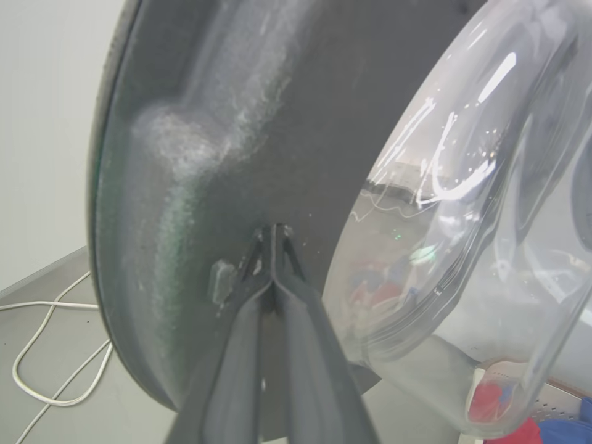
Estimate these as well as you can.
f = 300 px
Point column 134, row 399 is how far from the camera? approximately 0.547 m
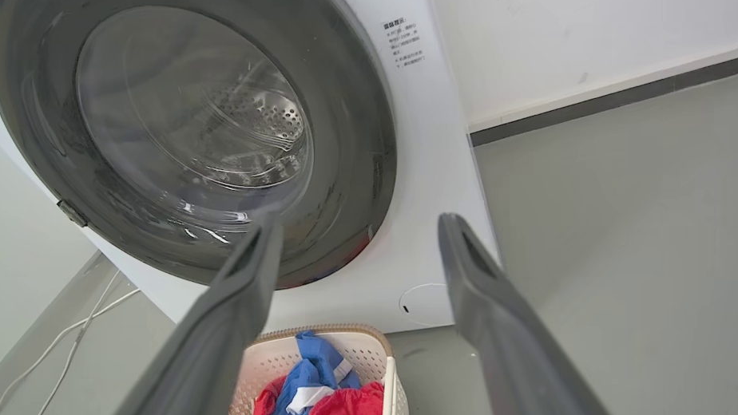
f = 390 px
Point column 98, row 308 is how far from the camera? approximately 1.233 m
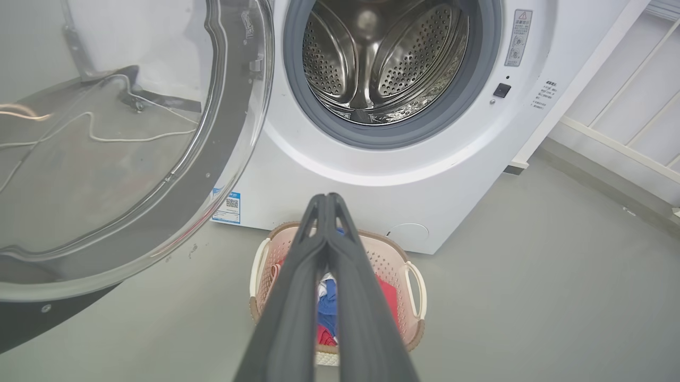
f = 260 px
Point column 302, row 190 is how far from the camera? approximately 0.579 m
